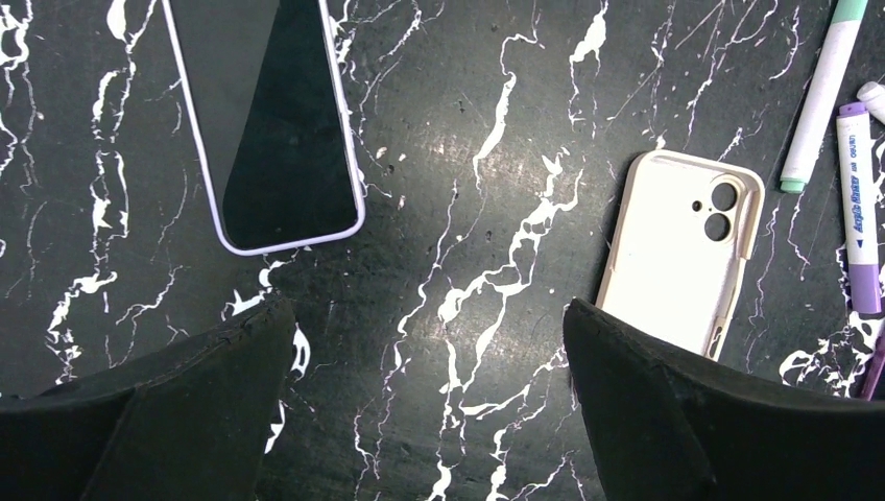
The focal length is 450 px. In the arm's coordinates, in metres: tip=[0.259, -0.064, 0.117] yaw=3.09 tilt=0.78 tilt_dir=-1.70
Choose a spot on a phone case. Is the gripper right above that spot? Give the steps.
Phone case: at (674, 271)
Where the gripper would land: (415, 268)
Gap right in the image ~ 0.147 m
Gap up in the image ~ -0.001 m
Image right, in the arm's axes = (cos(yaw), sin(yaw)) = (cos(3.09), sin(3.09)) = (-0.999, 0.052)
Image up, in the arm's axes = (-sin(yaw), cos(yaw)) = (-0.052, -0.999)
Move = gap right * image right + gap up * image up = 0.147 * (-0.999, 0.052) + (-0.001) * (-0.052, -0.999) = (-0.147, 0.009) m
Target = tip + move = (0.259, -0.064) + (-0.147, 0.009) = (0.112, -0.055) m
Length of the move = sqrt((-0.147)**2 + 0.009**2) = 0.147 m
Lined up (within 0.02 m)? 0.147 >= 0.02, so no
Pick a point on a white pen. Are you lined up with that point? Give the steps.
White pen: at (840, 39)
Where the gripper would land: (415, 268)
Gap right in the image ~ 0.228 m
Gap up in the image ~ 0.126 m
Image right, in the arm's axes = (cos(yaw), sin(yaw)) = (cos(3.09), sin(3.09)) = (-0.999, 0.052)
Image up, in the arm's axes = (-sin(yaw), cos(yaw)) = (-0.052, -0.999)
Move = gap right * image right + gap up * image up = 0.228 * (-0.999, 0.052) + 0.126 * (-0.052, -0.999) = (-0.234, -0.114) m
Target = tip + move = (0.259, -0.064) + (-0.234, -0.114) = (0.025, -0.178) m
Length of the move = sqrt((-0.234)**2 + (-0.114)**2) = 0.260 m
Lined up (within 0.02 m)? 0.260 >= 0.02, so no
